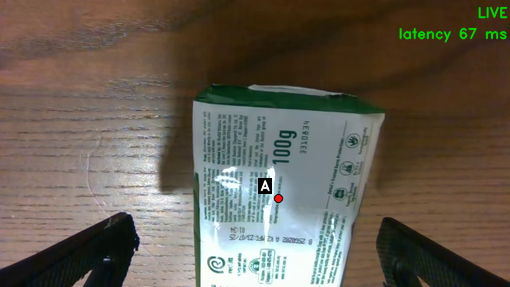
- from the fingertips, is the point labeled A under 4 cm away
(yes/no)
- Yes.
